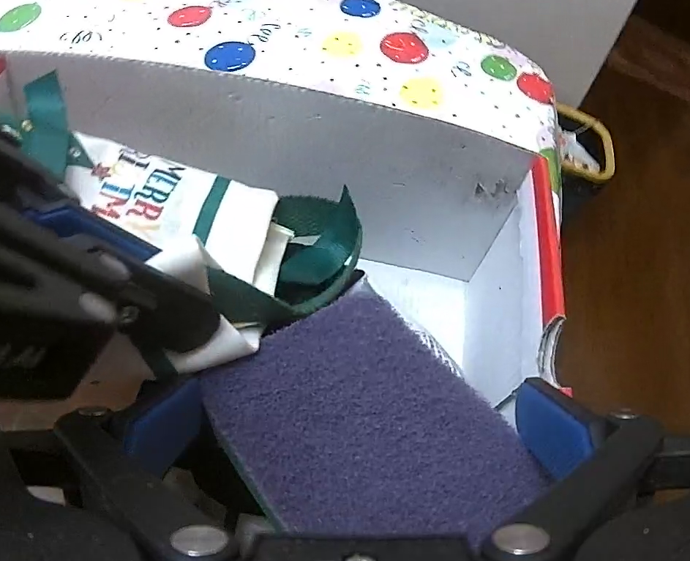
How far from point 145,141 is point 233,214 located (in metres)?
0.09

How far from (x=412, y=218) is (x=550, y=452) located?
166 millimetres

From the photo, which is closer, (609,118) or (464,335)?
(464,335)

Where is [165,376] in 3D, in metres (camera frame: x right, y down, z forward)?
(-0.047, 0.026, 0.137)

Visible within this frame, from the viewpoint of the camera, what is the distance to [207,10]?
16.45 inches

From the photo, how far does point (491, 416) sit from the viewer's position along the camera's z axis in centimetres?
14.2

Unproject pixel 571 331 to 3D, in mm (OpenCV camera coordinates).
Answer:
(520, 121, 1182)

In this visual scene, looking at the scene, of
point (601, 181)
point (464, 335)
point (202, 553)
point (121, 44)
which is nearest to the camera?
point (202, 553)

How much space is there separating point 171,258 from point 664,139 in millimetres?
2051

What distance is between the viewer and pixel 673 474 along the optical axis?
0.274 ft

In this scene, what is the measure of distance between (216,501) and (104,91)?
18.7 cm

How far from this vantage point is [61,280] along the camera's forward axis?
0.263 feet

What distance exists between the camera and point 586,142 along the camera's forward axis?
1.18 metres

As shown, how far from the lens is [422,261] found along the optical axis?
296mm

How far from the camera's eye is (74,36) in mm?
379

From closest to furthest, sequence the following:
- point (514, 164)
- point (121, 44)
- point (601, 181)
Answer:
point (514, 164) < point (121, 44) < point (601, 181)

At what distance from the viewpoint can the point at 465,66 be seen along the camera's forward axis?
0.43 metres

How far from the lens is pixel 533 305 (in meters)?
0.20

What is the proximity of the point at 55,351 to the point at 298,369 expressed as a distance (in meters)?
0.08

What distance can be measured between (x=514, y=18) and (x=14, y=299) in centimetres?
122.8

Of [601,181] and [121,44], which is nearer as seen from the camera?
[121,44]

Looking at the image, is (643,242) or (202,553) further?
(643,242)

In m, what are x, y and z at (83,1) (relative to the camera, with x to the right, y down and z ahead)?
(-0.241, -0.250, 0.408)
